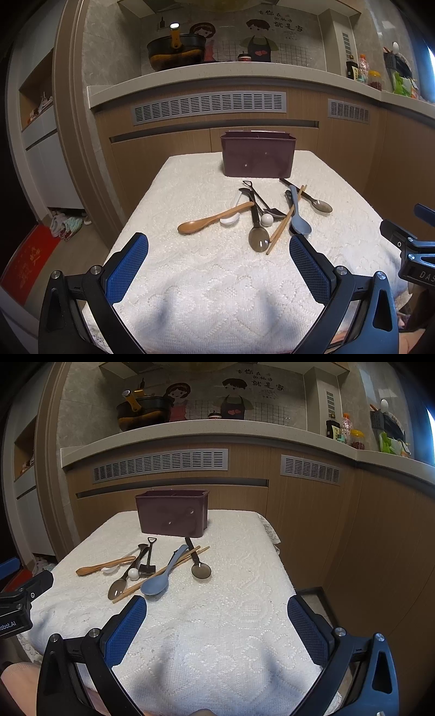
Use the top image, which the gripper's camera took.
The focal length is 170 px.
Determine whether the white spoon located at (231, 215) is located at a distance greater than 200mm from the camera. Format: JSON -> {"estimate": true}
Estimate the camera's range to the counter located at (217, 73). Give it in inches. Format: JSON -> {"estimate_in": 19}
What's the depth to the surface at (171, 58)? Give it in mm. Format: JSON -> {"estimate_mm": 586}
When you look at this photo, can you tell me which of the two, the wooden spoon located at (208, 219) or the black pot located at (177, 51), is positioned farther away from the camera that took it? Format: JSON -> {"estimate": "black pot"}
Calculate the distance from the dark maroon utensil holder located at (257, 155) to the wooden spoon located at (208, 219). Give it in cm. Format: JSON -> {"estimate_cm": 21}
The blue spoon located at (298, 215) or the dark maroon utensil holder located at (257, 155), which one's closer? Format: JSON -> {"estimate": "blue spoon"}
